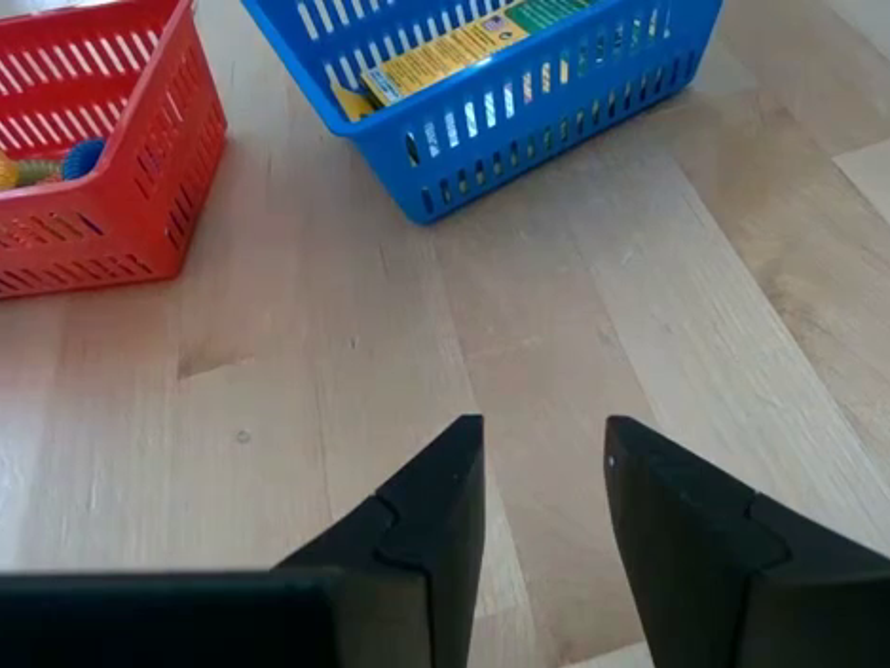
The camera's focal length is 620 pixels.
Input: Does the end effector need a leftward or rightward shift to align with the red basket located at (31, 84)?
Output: left
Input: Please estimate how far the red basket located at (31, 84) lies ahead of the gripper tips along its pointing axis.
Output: about 18.8 cm
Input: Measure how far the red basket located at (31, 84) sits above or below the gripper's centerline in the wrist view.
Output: up by 6.6 cm
